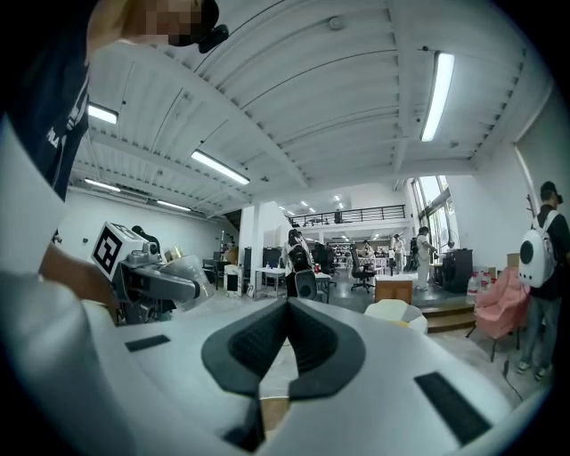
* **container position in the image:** 184,268
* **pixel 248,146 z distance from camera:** 7 feet
